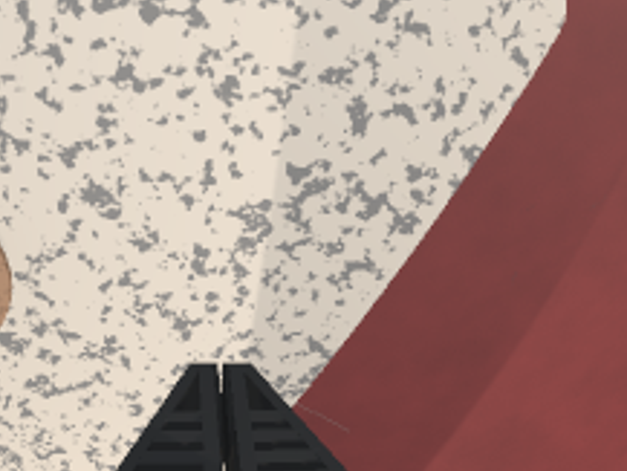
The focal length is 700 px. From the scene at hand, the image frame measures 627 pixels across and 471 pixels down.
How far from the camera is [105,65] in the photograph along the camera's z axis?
8.33 inches

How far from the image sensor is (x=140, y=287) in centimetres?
26.2

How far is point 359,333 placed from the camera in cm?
29.8

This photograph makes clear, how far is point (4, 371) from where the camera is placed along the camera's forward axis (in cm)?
27.4

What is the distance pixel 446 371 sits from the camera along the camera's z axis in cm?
32.3

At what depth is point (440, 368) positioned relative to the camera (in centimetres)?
32.1

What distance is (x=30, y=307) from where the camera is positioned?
25.8cm
